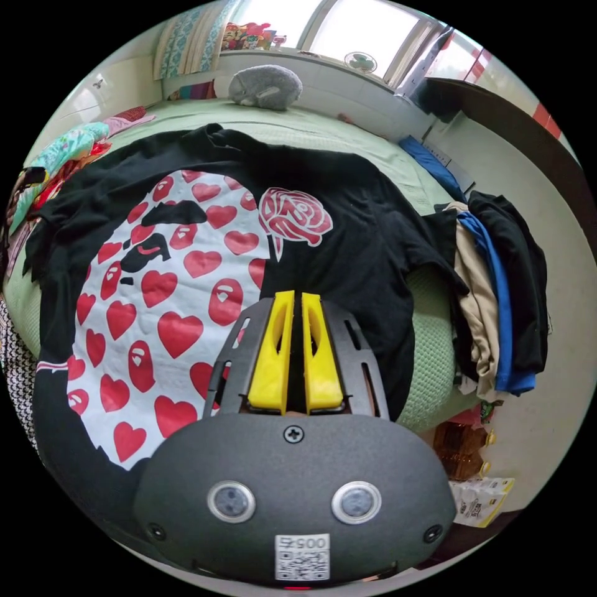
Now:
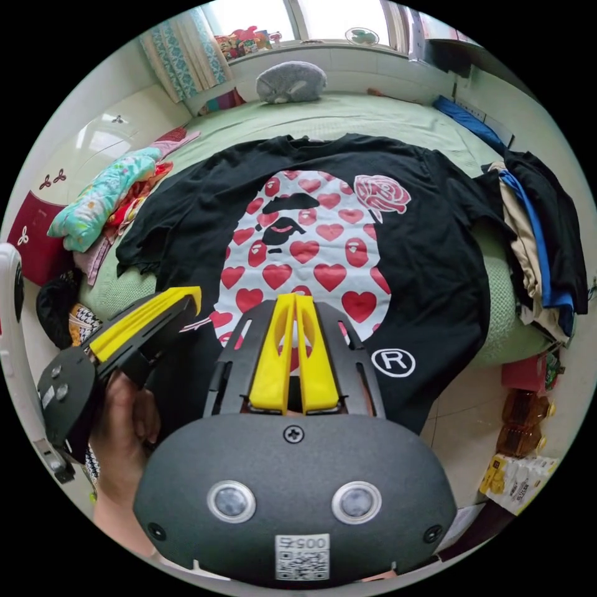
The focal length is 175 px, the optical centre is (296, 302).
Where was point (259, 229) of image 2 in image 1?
[126, 246]
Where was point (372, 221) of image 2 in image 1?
[266, 255]
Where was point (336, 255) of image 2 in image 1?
[195, 302]
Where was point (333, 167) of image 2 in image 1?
[245, 173]
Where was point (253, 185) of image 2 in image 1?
[147, 183]
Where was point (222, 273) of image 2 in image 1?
[78, 300]
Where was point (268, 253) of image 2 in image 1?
[120, 282]
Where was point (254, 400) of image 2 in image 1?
on the gripper
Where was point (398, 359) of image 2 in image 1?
hidden
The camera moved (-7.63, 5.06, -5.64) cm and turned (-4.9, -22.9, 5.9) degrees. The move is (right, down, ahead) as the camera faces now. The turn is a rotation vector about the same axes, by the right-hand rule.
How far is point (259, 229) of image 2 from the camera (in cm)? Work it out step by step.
Same point in image 1: (126, 246)
Lens distortion: too large to triangulate
Depth by eye: about 25.1 cm
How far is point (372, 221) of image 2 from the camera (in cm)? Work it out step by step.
Same point in image 1: (266, 255)
Lens distortion: too large to triangulate
Depth by eye: about 21.8 cm
